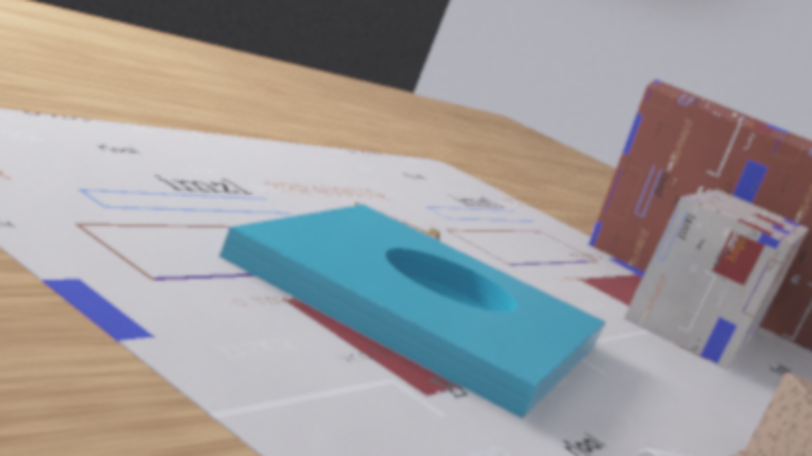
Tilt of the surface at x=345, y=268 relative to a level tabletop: 0°
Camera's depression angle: 13°
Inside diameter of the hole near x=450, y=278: 5.3cm
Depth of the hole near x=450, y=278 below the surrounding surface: 1.0cm
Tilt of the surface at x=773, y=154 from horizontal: 71°
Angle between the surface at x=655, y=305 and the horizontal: 90°
